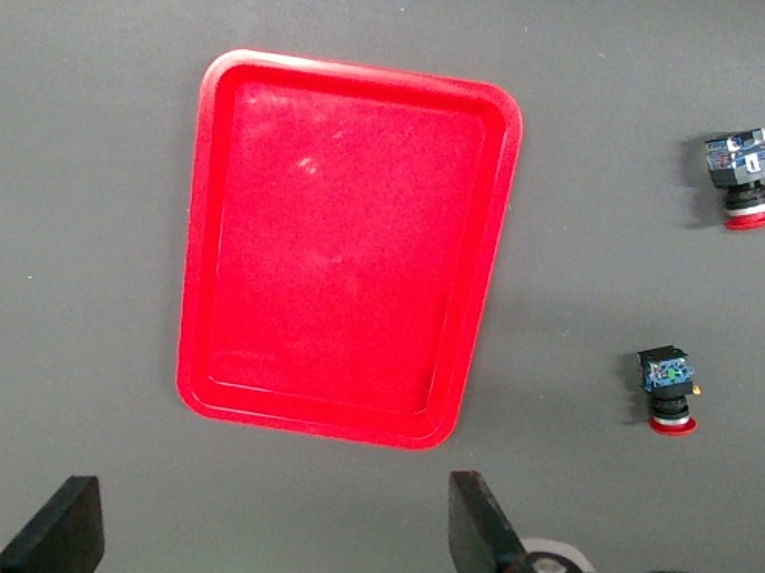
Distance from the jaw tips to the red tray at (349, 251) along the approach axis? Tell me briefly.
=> The axial distance from the jaws to the red tray at (349, 251) is 15in.
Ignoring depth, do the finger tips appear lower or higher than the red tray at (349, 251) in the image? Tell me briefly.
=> In the image, the finger tips appear lower than the red tray at (349, 251).
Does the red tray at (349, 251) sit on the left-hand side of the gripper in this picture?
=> Nope.
